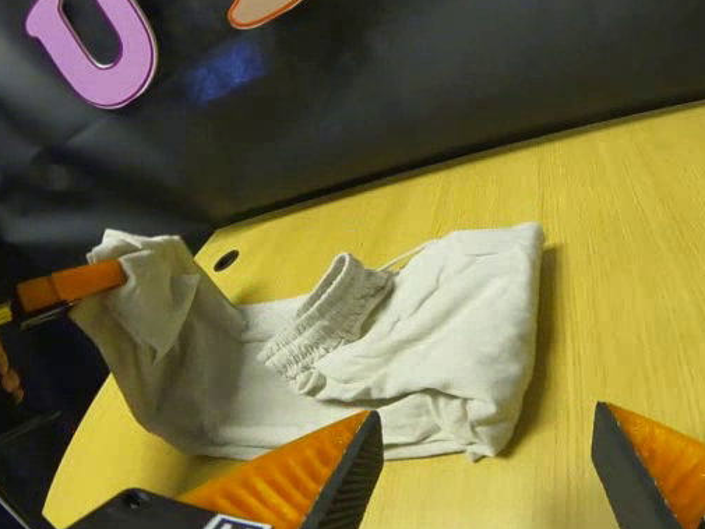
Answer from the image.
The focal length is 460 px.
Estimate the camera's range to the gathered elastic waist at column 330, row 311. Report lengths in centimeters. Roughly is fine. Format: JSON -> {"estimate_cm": 39}
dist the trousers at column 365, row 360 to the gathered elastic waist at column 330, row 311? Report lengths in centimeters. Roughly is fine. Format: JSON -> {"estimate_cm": 6}
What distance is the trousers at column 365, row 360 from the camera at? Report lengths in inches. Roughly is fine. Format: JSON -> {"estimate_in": 14}
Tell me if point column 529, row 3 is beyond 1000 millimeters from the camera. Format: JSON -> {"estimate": false}
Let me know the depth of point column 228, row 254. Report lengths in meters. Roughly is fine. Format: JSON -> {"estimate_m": 0.80}
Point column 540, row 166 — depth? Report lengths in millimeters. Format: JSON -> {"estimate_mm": 514}
